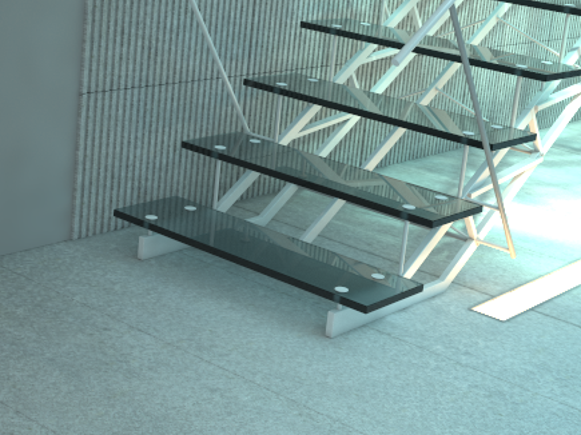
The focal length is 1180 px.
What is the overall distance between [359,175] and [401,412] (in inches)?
33.9

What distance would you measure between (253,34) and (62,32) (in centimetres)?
72

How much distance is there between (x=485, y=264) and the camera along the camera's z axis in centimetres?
336

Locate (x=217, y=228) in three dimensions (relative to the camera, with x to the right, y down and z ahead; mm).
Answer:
(-189, 28, 3070)

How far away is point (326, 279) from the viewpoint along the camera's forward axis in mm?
2792

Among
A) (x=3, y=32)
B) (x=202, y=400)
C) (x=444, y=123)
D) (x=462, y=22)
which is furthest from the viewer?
(x=462, y=22)

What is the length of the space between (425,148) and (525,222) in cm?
78

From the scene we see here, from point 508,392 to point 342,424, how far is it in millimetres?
425

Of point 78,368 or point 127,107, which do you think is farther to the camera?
point 127,107

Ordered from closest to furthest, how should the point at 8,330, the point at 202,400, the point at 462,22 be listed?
the point at 202,400, the point at 8,330, the point at 462,22

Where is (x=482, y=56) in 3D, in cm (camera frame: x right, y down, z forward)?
(53, -44, 323)

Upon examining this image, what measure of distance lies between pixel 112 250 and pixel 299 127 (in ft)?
2.25

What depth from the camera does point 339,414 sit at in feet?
7.82

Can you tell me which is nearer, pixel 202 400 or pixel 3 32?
pixel 202 400

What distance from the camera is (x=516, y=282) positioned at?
3244 mm

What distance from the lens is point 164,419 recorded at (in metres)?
2.29

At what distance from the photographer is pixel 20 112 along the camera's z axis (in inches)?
117

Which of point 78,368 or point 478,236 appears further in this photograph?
point 478,236

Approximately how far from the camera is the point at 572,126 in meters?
5.36

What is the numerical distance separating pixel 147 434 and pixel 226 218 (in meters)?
1.02

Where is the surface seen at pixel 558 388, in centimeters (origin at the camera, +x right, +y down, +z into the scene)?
(59, 37, 260)

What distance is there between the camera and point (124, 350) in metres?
2.57

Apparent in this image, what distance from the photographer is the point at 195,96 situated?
11.2 ft
